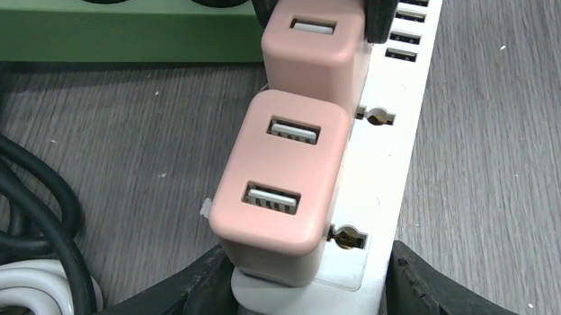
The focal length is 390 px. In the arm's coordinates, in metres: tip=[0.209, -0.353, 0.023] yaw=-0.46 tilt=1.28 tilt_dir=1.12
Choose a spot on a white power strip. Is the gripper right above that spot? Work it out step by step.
White power strip: pixel (332, 307)
Spot straight below the gripper: (310, 248)
Offset right in the image ≈ 0.008 m
Offset up in the image ≈ -0.025 m
Image right, in the arm's axes = (cos(yaw), sin(yaw)) = (cos(-0.46), sin(-0.46)) = (0.896, -0.444)
Image up, in the arm's axes = (-sin(yaw), cos(yaw)) = (0.444, 0.896)
Move = offset right × image right + offset up × image up = 0.008 × (0.896, -0.444) + (-0.025) × (0.444, 0.896) = (-0.004, -0.026) m
Target = tip + move = (0.209, -0.353) + (-0.004, -0.026) = (0.205, -0.379) m
Length of the move = √((-0.004)² + (-0.026)²) = 0.026 m
Lined up (within 0.02 m)? 0.026 ≥ 0.02, so no
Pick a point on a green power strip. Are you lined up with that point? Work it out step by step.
Green power strip: pixel (32, 24)
Spot straight below the gripper: (310, 248)
Offset right in the image ≈ -0.108 m
Offset up in the image ≈ 0.080 m
Image right, in the arm's axes = (cos(yaw), sin(yaw)) = (cos(-0.46), sin(-0.46)) = (0.896, -0.444)
Image up, in the arm's axes = (-sin(yaw), cos(yaw)) = (0.444, 0.896)
Move = offset right × image right + offset up × image up = -0.108 × (0.896, -0.444) + 0.080 × (0.444, 0.896) = (-0.061, 0.120) m
Target = tip + move = (0.209, -0.353) + (-0.061, 0.120) = (0.148, -0.233) m
Length of the move = √((-0.061)² + 0.120²) = 0.135 m
Lined up (within 0.02 m)? 0.135 ≥ 0.02, so no
